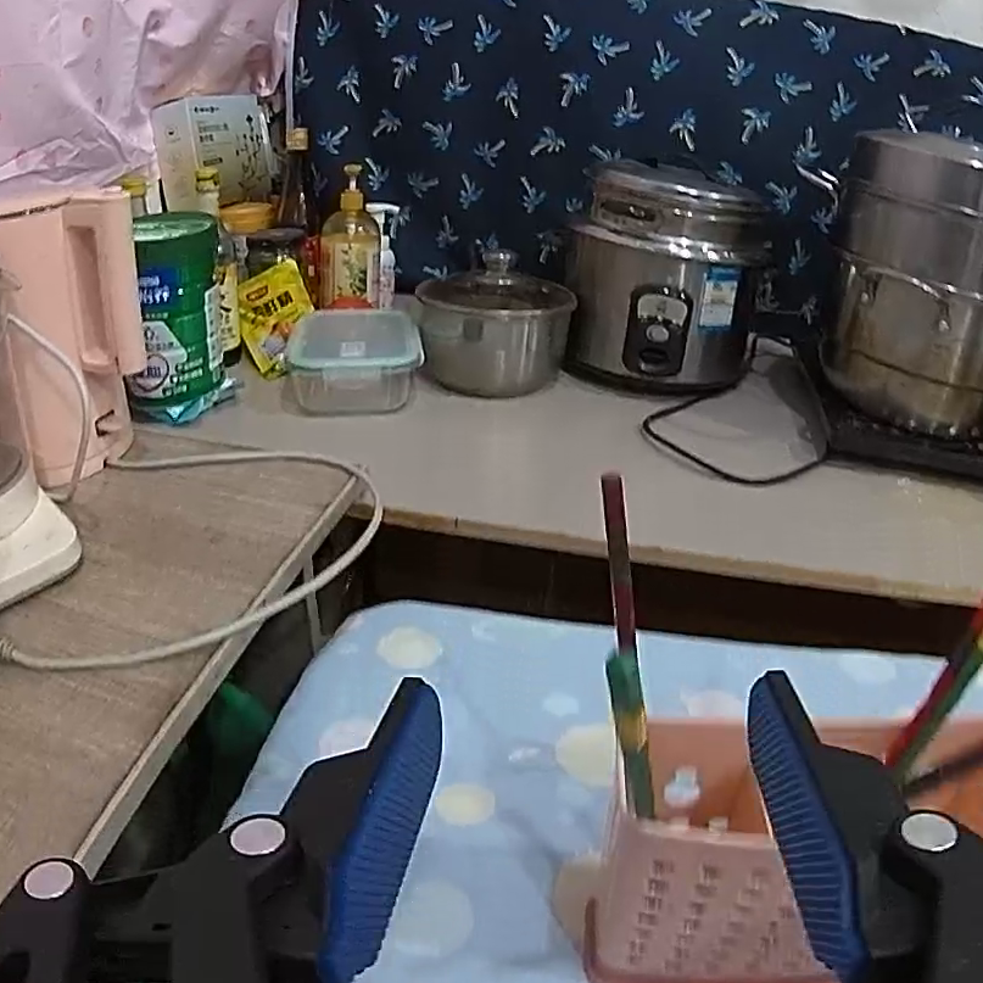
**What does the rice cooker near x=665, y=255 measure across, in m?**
0.226 m wide.

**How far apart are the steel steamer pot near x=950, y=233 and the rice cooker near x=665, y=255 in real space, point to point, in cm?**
I'd say 31.4 cm.

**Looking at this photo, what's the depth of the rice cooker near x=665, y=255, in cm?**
The depth is 80.6 cm.

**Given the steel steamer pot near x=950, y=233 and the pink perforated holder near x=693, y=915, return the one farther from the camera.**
The steel steamer pot is deeper.

